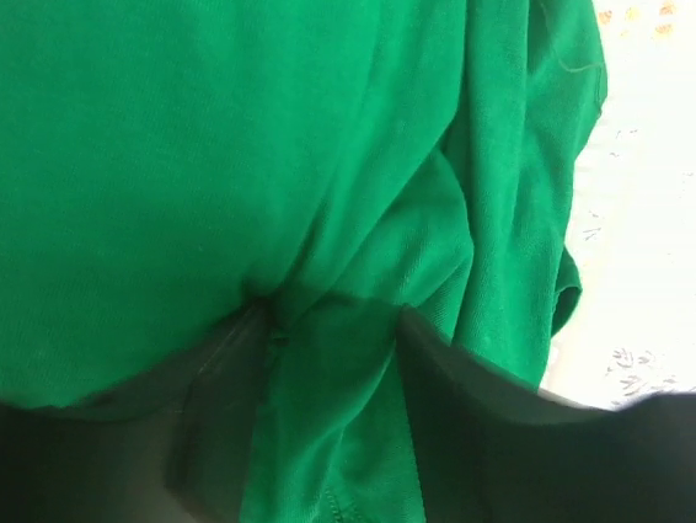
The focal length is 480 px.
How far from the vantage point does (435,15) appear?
12.7cm

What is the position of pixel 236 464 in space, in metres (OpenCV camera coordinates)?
(-0.025, 0.046, 0.109)

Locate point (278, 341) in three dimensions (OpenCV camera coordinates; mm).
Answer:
(-20, 23, 138)

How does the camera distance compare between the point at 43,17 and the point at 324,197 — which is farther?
the point at 324,197

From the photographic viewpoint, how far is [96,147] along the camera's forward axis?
10.2cm

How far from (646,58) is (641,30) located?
0.02 metres

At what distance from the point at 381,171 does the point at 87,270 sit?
0.07m

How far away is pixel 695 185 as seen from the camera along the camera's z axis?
13.60 inches

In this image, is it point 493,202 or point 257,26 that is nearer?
point 257,26

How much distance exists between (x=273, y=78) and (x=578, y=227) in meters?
0.27

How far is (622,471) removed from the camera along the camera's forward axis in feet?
0.13

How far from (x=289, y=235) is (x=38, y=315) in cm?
6.0

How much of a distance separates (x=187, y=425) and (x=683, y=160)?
0.38 meters

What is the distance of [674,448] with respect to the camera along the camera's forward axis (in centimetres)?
3.3

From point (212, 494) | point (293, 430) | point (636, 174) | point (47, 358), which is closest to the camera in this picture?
point (212, 494)

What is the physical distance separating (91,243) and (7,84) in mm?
36

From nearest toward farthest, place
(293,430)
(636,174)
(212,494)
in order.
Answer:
(212,494), (293,430), (636,174)

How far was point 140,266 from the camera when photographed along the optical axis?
11.1 centimetres

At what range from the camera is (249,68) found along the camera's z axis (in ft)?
0.34

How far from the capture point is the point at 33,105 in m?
0.10

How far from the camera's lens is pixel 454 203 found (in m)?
0.14

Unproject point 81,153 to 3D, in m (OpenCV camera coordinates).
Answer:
(-0.058, -0.023, 0.101)
